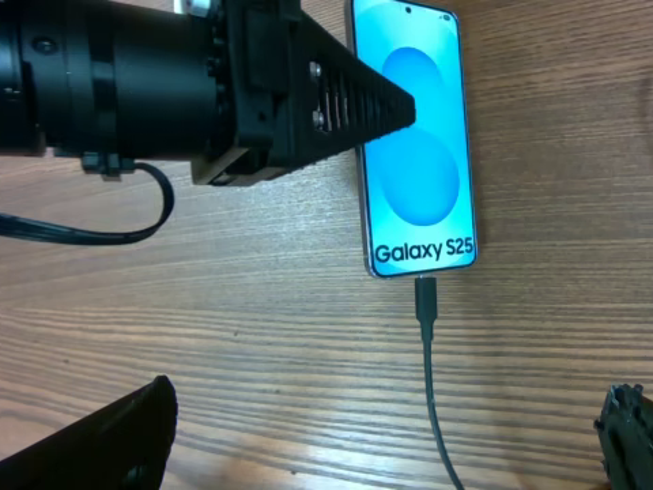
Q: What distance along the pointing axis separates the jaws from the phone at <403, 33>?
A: approximately 189mm
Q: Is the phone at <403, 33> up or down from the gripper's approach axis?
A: up
